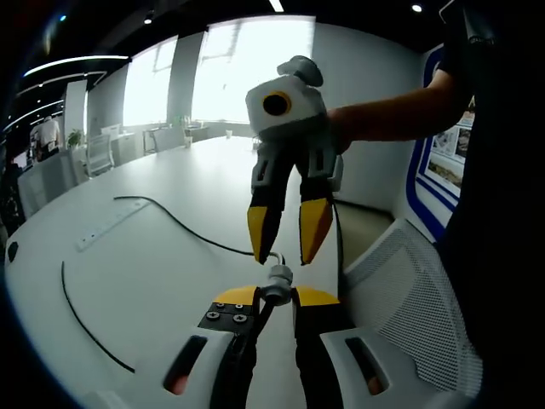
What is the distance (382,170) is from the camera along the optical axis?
2.030m

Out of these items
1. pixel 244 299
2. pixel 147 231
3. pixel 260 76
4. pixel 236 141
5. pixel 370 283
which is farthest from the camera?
pixel 260 76

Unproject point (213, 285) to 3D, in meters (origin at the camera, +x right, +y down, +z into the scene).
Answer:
(-0.110, 0.137, 0.284)

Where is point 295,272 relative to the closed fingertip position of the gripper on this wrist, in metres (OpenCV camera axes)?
(0.035, 0.070, 0.224)

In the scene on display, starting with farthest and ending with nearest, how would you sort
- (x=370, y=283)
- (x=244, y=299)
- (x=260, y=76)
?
(x=260, y=76) > (x=370, y=283) > (x=244, y=299)

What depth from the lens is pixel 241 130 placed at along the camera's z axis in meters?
2.449

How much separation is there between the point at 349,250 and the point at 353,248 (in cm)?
7.2

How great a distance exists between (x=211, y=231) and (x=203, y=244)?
54 millimetres

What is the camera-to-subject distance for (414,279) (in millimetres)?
196

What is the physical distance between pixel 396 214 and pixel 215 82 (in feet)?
10.912

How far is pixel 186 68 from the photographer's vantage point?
219.5 cm

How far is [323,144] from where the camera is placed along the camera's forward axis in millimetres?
163

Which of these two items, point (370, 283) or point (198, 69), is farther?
point (198, 69)

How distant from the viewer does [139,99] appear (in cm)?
265.3

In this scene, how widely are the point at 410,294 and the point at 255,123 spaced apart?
31.0 cm

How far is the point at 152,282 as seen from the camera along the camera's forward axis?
0.253m

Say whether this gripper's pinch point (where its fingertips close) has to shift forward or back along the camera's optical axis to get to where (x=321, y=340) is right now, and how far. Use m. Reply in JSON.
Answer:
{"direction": "back", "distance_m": 0.062}

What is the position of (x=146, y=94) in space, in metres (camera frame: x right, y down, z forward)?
(-2.819, -2.462, 2.576)

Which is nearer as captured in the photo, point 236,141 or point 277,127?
point 277,127

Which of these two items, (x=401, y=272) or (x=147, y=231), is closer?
(x=401, y=272)

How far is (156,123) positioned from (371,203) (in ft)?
13.713

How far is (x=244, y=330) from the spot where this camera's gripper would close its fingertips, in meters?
0.056

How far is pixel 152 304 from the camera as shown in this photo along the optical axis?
215mm

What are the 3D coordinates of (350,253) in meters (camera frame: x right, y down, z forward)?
(0.711, 0.438, 1.572)

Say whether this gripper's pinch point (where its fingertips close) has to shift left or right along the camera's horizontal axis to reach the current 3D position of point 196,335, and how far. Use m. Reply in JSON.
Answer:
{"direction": "left", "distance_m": 0.034}

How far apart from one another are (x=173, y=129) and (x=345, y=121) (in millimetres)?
1567

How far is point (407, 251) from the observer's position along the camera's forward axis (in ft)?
0.758
